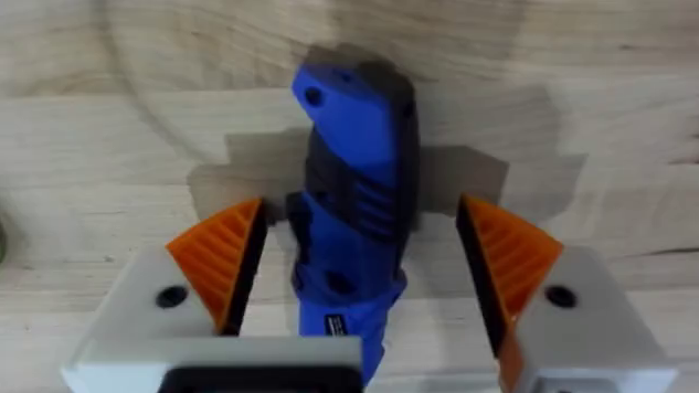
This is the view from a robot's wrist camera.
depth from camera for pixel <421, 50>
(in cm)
Maybe 15.9 centimetres.

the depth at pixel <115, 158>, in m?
0.185 metres, roughly.

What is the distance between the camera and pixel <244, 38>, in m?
I'd say 0.155 metres.

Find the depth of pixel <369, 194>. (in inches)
It's roughly 6.1 inches from the lens.

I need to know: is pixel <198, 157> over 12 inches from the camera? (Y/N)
N

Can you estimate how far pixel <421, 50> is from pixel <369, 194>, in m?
Somewhere around 0.061 metres.

